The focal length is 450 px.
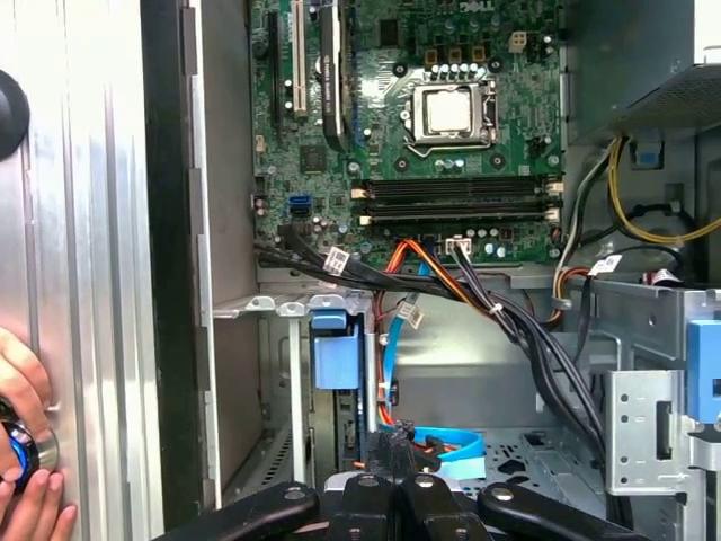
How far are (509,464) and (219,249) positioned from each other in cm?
26.2

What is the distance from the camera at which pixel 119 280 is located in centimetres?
39.3

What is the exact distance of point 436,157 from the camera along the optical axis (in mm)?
354

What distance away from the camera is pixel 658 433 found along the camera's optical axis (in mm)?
211

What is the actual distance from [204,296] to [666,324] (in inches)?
9.05

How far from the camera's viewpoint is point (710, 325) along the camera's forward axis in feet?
0.651

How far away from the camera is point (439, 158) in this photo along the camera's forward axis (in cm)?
35.4

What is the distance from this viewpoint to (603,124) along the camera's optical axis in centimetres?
30.1

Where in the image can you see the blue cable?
(469, 445)

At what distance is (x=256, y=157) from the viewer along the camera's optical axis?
36.2cm

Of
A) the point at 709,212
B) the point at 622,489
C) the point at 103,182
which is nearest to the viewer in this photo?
the point at 622,489

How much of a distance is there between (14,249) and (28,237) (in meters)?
0.018

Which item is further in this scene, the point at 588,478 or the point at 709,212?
the point at 709,212

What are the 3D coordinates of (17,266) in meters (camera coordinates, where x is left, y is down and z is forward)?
(0.310, -0.008, 0.398)

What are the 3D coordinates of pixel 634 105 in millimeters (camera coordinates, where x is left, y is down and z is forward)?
(-162, -101, 261)

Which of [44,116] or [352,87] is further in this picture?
[44,116]

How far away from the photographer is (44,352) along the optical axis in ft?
1.310

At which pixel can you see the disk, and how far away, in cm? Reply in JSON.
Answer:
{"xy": [335, 384], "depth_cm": 22.4}

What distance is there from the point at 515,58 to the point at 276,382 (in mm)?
329
